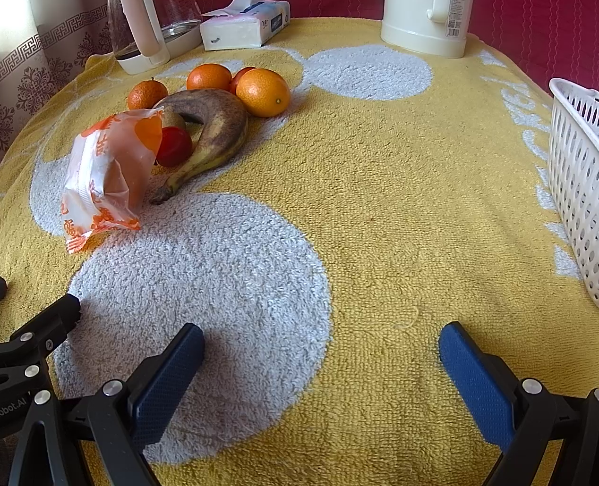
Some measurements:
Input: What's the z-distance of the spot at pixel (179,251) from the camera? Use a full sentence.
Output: The spot at pixel (179,251) appears at a camera distance of 14.1 cm.
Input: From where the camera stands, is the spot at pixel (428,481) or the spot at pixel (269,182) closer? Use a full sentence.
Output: Of the spot at pixel (428,481) and the spot at pixel (269,182), the shallower in depth is the spot at pixel (428,481).
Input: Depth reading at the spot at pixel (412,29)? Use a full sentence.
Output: The estimated depth of the spot at pixel (412,29) from the camera is 27.8 cm.
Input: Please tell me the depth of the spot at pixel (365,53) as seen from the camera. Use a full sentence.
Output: The spot at pixel (365,53) appears at a camera distance of 27.4 cm.
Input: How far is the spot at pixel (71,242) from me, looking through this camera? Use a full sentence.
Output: From the lens, the spot at pixel (71,242) is about 14.5 cm away.
